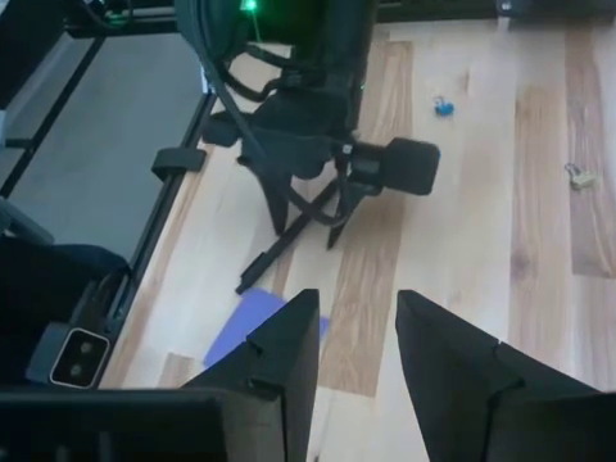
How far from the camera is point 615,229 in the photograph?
312 mm

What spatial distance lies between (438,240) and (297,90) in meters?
0.165

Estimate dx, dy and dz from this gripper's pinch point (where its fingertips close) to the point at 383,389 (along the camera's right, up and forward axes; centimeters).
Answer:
(4.1, -9.6, 19.3)

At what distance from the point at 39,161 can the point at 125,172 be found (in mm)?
491

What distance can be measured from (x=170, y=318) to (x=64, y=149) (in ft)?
5.974

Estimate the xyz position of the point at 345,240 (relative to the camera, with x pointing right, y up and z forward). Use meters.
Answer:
(0.033, -0.009, 0.365)

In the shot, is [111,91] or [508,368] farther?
[111,91]

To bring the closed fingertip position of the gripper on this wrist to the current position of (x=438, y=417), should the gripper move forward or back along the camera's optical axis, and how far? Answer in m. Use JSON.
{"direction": "back", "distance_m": 0.030}

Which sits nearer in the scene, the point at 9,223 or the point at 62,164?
the point at 9,223

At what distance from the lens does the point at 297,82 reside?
292mm

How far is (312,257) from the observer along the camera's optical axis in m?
0.365

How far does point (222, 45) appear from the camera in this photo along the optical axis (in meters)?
0.246

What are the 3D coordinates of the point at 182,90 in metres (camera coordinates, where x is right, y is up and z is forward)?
(-0.550, 0.618, 1.854)

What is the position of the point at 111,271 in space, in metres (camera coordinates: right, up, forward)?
(-0.183, -0.038, 0.392)

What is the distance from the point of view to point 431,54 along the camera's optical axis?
44.0cm

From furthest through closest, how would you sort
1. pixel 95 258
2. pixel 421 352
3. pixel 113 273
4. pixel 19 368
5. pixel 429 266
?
pixel 95 258 > pixel 19 368 > pixel 113 273 > pixel 429 266 > pixel 421 352

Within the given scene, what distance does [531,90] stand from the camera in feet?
1.275

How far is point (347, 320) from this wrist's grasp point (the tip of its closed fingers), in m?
0.230

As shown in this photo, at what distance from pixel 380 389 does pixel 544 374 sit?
258mm

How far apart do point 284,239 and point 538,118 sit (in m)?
0.256

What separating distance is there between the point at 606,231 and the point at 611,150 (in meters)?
0.078

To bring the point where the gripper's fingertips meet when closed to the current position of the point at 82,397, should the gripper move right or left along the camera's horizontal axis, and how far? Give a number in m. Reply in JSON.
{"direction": "left", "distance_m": 0.033}

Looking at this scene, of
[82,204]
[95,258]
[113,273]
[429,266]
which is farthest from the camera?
[82,204]

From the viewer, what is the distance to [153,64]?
1.998 meters

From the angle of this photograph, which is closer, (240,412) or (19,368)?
(240,412)

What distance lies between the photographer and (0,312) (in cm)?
69.2

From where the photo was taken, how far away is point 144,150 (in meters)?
1.729
